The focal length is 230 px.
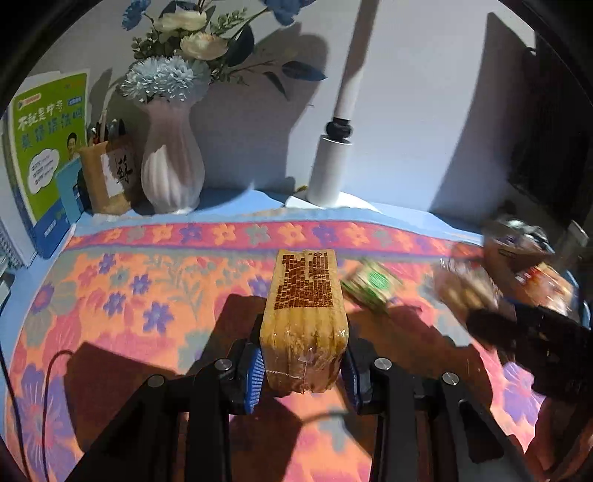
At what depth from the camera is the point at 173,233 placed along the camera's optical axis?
0.232 metres

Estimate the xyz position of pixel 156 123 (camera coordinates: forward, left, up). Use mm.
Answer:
(199, 172, 168)

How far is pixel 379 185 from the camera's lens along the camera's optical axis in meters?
0.389

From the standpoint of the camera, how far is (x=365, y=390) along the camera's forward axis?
6.7cm

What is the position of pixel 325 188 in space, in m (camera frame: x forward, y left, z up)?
(0.310, -0.038, 0.104)

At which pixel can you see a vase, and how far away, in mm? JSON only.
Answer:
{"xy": [172, 163], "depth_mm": 232}

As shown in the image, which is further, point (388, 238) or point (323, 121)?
point (323, 121)

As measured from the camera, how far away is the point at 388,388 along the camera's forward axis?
0.207ft

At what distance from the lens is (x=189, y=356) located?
0.147 meters

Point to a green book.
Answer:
[46, 148]

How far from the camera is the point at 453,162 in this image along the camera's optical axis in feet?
1.164

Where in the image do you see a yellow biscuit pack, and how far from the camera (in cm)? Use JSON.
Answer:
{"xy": [304, 315], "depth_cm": 9.6}

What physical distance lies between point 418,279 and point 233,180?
31.9 cm

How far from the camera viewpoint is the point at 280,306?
0.101 m

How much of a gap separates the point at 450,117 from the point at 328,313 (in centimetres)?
44.2

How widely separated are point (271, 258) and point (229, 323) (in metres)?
0.083

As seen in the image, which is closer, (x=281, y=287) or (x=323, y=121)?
(x=281, y=287)

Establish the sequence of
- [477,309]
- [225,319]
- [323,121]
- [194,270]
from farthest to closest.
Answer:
[323,121] > [194,270] > [225,319] > [477,309]

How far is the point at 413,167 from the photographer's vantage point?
0.366m

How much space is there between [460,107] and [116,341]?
59.3cm

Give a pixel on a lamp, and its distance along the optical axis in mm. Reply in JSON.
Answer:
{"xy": [330, 167], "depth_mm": 287}
